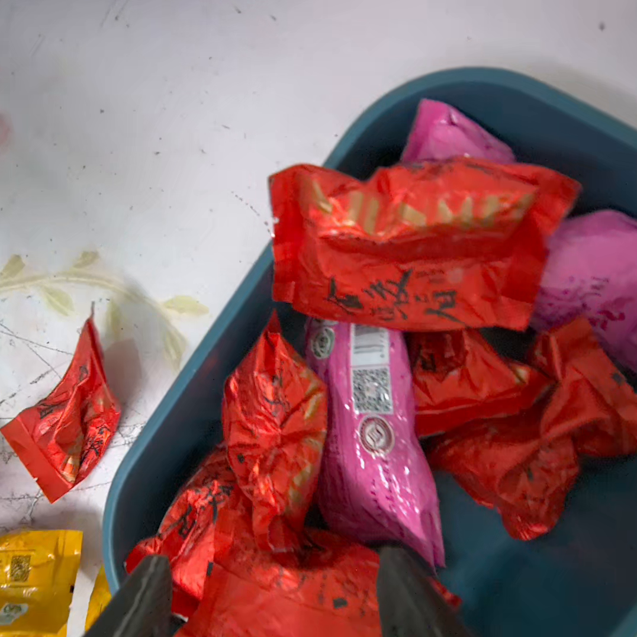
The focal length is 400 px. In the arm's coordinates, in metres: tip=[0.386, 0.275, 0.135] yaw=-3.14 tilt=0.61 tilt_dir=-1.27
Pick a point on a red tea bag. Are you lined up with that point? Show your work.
Red tea bag: pixel (285, 616)
Where the gripper would land, going straight down: (297, 521)
Error right in the image ≈ -0.003 m
Error up in the image ≈ -0.026 m
Image right, in the arm's axes = (cos(yaw), sin(yaw)) = (cos(-3.14), sin(-3.14)) = (-1.000, -0.002)
Image up, in the arm's axes = (-sin(yaw), cos(yaw)) = (0.002, -1.000)
Move = error right * image right + error up * image up = -0.003 * (-1.000, -0.002) + (-0.026) * (0.002, -1.000) = (0.003, 0.026) m
New position = tip + move = (0.386, 0.275) + (0.003, 0.026) = (0.389, 0.301) m
Length of the move = sqrt(0.003^2 + 0.026^2) = 0.026 m
Lined up (within 0.02 m)? 0.026 >= 0.02, so no
